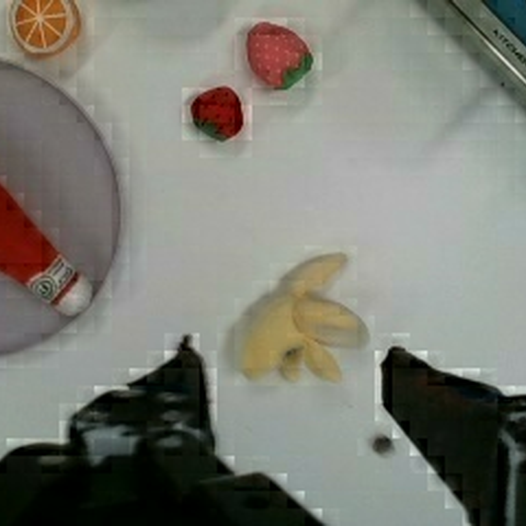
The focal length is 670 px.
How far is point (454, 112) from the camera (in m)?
0.572
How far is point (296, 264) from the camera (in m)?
0.569
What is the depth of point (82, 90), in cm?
56.2
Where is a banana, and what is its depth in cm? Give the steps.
Location: (294, 321)
Opposite edges: (228, 345), (351, 312)
Apparent size = sqrt((351 - 228)^2 + (345 - 312)^2) = 127 px
Actual size ≈ 10.6 cm
Depth = focal length * actual size / apparent size = 670 * 10.6 / 127 = 55.9 cm
